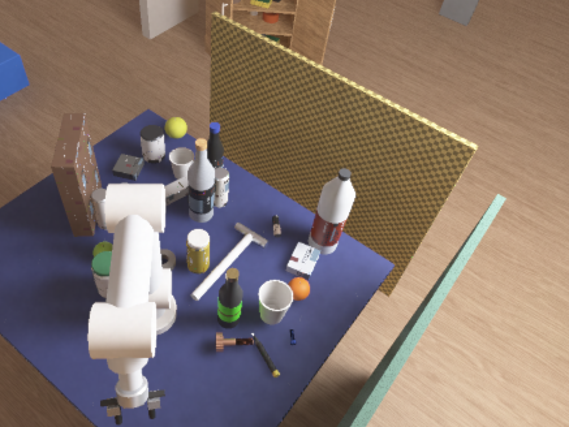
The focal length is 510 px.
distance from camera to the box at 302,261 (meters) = 1.48
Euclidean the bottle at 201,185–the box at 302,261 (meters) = 0.36
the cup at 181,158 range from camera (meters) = 1.64
